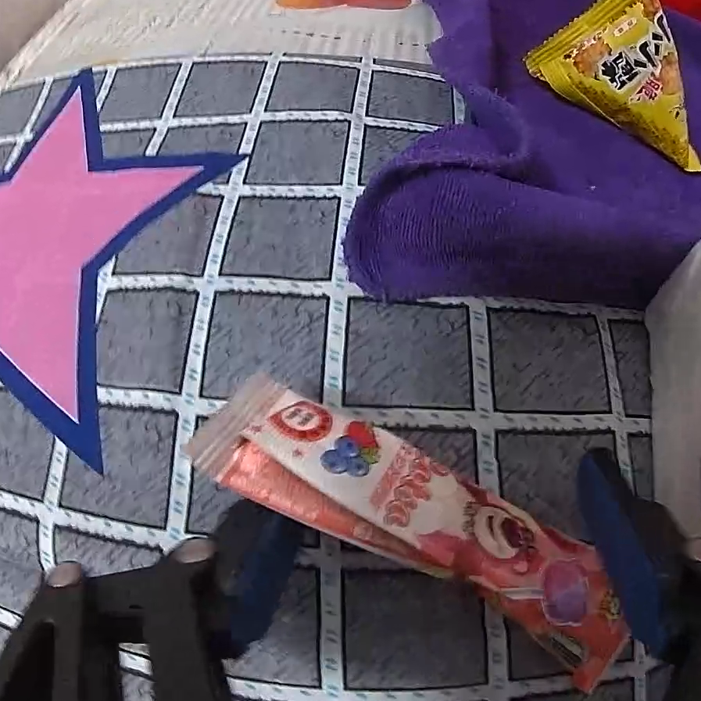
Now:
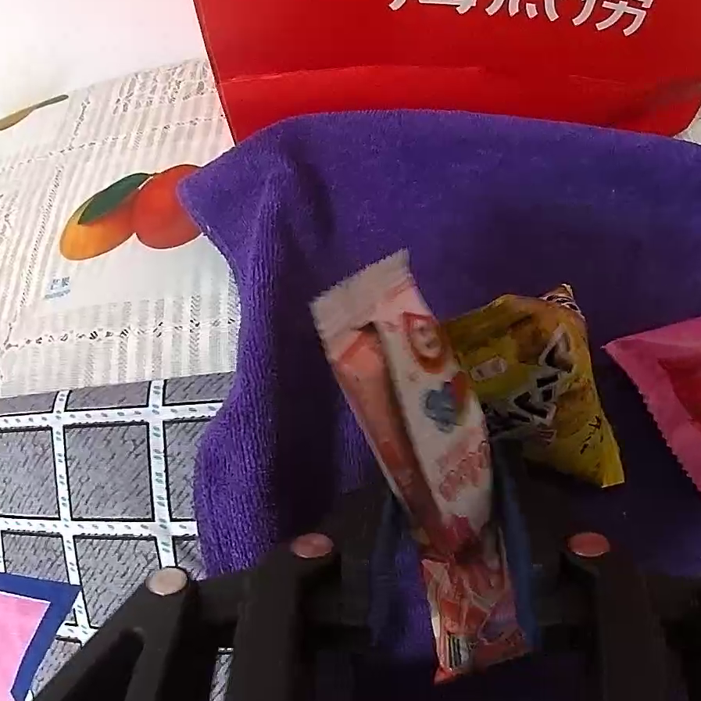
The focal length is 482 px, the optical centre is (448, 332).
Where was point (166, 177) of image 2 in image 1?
out of view
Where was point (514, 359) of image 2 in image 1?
[643, 16]
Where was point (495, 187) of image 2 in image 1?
hidden
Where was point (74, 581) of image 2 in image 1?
[245, 150]
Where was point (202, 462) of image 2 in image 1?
[437, 43]
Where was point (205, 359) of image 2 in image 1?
[406, 56]
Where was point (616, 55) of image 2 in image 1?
out of view
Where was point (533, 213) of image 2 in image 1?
hidden
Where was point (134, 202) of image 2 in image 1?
out of view
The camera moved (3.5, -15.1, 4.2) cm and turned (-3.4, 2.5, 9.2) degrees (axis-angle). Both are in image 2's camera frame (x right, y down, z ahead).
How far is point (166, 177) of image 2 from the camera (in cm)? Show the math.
In image 1: out of view, so can't triangulate
Depth by eye ≈ 18.8 cm
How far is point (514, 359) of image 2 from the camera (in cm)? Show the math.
In image 1: (643, 16)
Lens distortion: too large to triangulate
Depth by eye ≈ 10.4 cm
